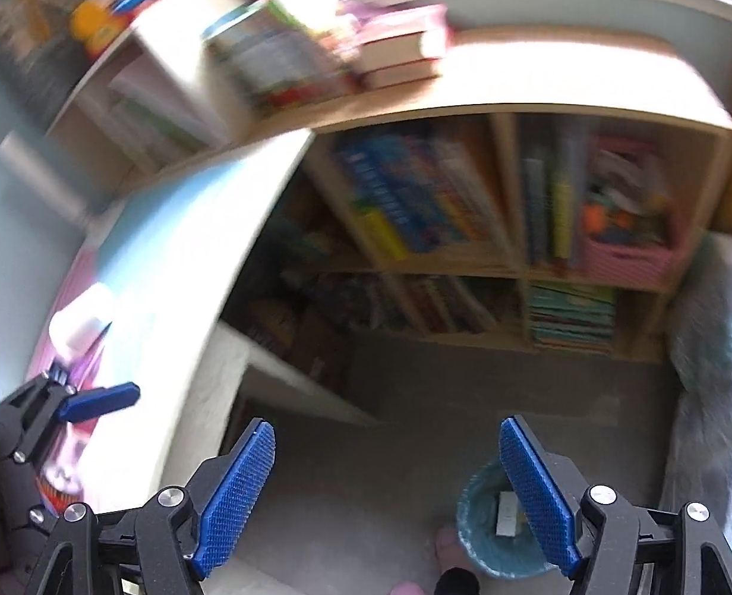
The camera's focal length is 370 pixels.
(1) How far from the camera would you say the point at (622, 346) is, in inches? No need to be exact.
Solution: 30
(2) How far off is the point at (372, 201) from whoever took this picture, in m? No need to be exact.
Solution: 0.64
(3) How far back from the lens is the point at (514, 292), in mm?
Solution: 970
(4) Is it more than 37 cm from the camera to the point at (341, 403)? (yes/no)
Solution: Yes.
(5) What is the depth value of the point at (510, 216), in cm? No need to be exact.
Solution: 53
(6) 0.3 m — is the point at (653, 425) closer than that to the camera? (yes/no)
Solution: No.
